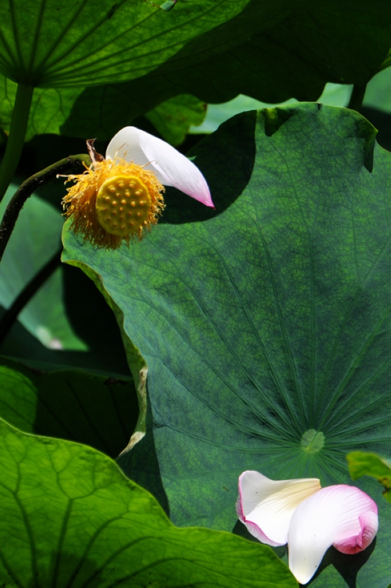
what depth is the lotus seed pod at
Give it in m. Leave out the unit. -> 0.551
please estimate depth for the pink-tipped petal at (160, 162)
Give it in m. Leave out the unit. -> 0.565
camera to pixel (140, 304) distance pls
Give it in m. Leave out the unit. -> 0.652
